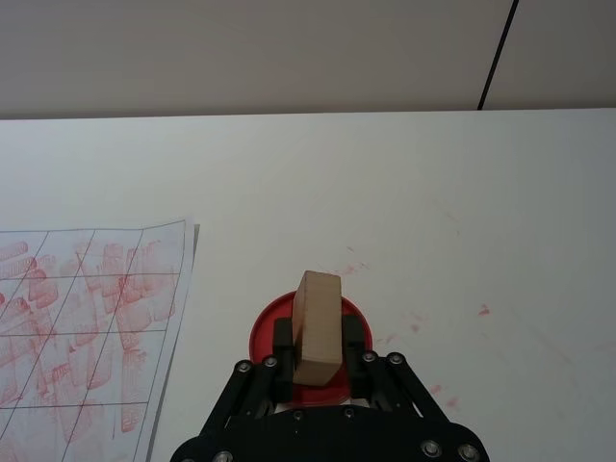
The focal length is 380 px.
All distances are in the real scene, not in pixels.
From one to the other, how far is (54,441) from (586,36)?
0.443m

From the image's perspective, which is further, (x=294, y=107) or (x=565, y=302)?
(x=294, y=107)

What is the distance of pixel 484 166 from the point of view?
0.296 meters

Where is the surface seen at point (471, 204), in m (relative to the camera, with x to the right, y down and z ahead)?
(0.117, -0.019, 0.273)

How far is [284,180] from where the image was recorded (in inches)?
11.45

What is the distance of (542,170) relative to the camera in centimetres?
29.2

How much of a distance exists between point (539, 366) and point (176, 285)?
215 mm

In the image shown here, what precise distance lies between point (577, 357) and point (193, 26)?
1.147 ft

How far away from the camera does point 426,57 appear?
313 millimetres

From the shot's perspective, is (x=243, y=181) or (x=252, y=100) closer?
(x=243, y=181)

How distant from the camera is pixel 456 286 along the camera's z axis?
9.25 inches

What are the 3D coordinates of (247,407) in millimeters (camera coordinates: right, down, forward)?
(-20, 59, 127)

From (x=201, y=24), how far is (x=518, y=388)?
0.333 m

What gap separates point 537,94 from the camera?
13.14 inches

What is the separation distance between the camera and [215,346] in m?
0.214

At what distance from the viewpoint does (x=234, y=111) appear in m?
0.356

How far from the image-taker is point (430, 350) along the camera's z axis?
0.210 m

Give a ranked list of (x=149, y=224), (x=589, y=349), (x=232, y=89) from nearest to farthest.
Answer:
(x=589, y=349), (x=149, y=224), (x=232, y=89)

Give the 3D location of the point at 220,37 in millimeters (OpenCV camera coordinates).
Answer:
(-72, -159, 308)

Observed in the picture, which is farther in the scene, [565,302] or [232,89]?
[232,89]

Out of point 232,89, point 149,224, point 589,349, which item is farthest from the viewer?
point 232,89

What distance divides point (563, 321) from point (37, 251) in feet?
1.093

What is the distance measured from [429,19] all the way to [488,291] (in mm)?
210
